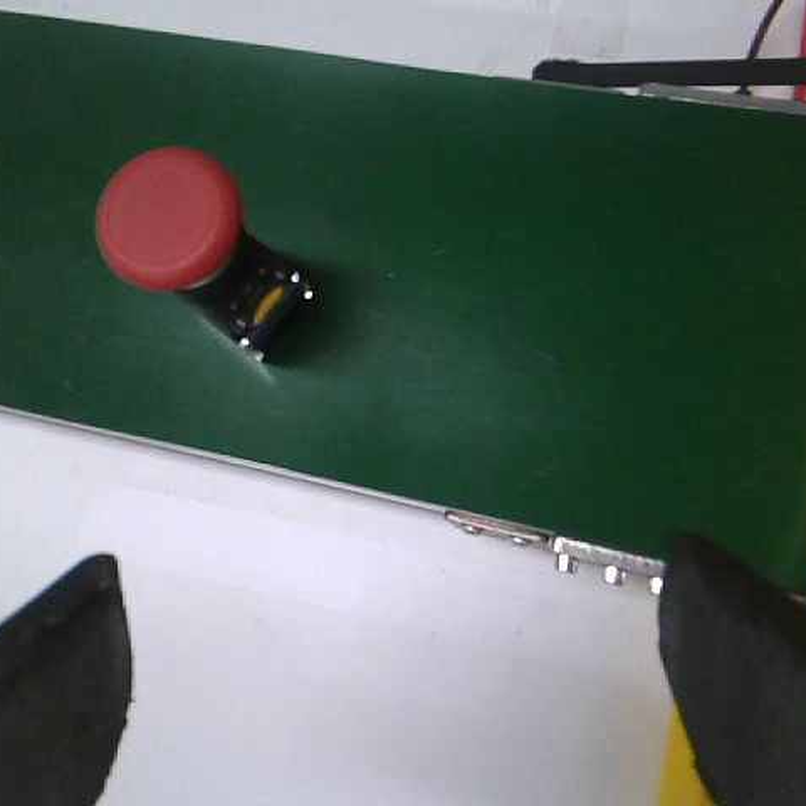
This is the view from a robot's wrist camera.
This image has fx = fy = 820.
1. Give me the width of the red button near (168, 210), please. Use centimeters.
~3.8 centimeters
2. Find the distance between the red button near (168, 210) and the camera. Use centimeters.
~21.8 centimeters
